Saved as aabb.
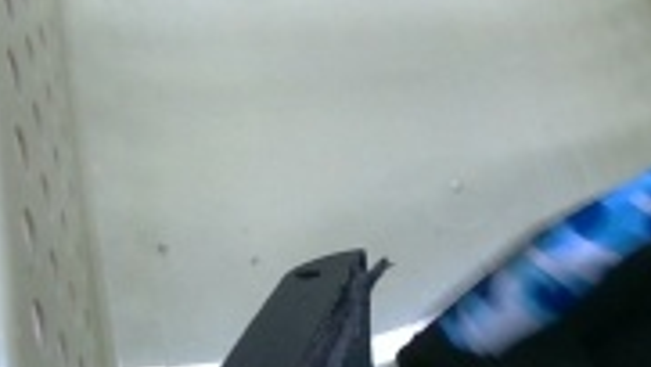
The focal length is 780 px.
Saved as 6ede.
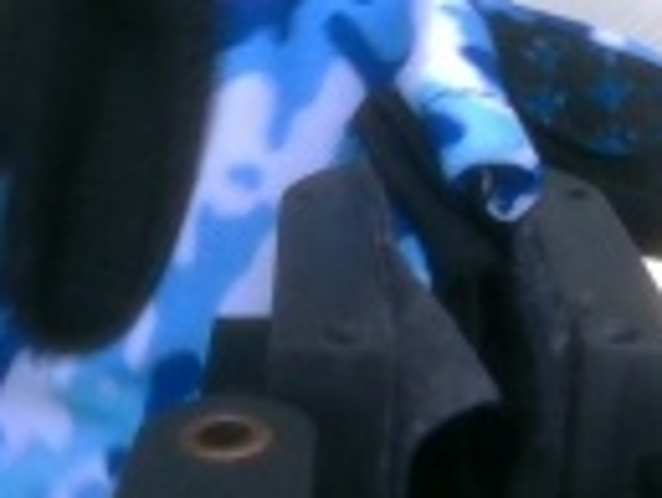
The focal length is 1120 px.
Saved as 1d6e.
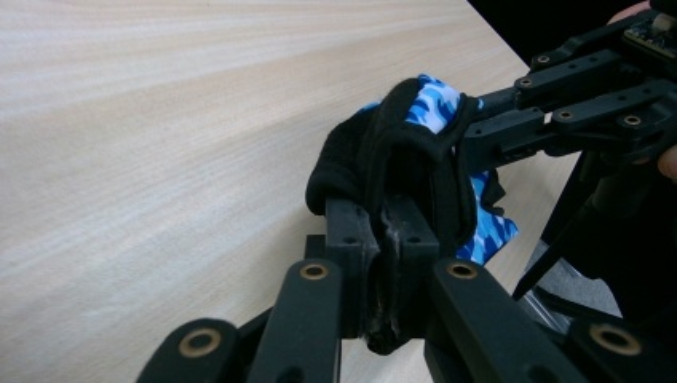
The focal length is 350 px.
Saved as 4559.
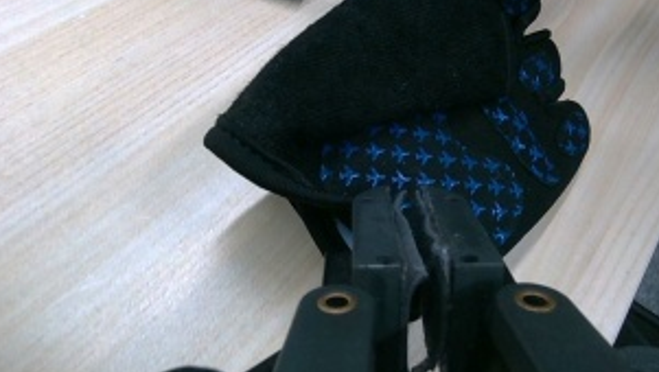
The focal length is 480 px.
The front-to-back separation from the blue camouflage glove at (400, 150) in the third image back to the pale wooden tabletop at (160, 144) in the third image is 4.3 cm.
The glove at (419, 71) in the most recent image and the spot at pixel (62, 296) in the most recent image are 9.9 cm apart.
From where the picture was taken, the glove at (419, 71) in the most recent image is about 11.0 cm away.
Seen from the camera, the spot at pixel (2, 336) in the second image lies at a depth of 10.9 cm.
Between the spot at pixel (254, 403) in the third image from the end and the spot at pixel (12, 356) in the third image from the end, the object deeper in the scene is the spot at pixel (12, 356) in the third image from the end.
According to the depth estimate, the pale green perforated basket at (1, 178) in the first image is 13.0 cm from the camera.
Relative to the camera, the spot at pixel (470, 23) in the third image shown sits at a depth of 38.0 cm.
